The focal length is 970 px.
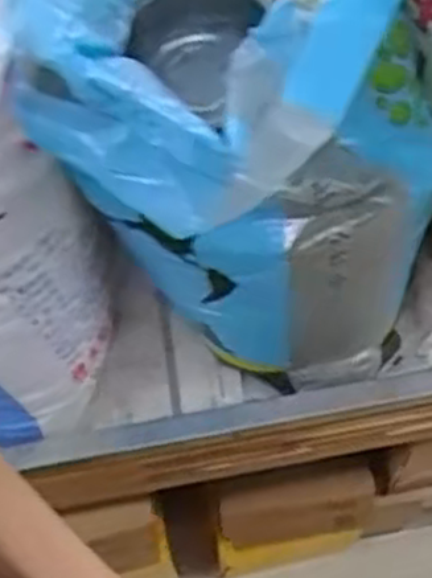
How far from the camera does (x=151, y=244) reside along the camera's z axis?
0.797m

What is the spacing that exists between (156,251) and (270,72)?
189 mm

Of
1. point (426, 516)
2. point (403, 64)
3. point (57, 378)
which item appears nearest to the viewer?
point (403, 64)

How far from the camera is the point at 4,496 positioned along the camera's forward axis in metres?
0.530

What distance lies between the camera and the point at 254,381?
0.974 metres

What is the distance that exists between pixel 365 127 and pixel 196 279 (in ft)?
0.612

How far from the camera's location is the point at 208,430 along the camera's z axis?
0.897 meters

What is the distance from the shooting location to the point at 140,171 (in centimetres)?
68.2

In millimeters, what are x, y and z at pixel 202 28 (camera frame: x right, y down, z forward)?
(-10, -212, 814)

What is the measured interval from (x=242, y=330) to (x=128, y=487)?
24.2cm

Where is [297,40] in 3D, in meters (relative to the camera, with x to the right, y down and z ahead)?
(0.055, -0.165, 0.660)

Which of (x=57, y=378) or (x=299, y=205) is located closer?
(x=299, y=205)

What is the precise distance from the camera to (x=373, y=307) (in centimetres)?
85.5

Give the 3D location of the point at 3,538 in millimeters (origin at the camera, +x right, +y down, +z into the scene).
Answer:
(-113, 134, 521)

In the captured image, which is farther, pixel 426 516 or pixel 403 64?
pixel 426 516

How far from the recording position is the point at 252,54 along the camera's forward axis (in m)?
0.689

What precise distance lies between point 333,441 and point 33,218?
0.412m

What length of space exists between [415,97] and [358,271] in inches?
5.86

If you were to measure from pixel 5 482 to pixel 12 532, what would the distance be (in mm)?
30

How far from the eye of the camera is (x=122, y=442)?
3.033 feet

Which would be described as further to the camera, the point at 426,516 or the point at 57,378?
the point at 426,516

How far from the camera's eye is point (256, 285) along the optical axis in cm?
81.2

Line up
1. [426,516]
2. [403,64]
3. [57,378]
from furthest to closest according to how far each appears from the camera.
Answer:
[426,516], [57,378], [403,64]
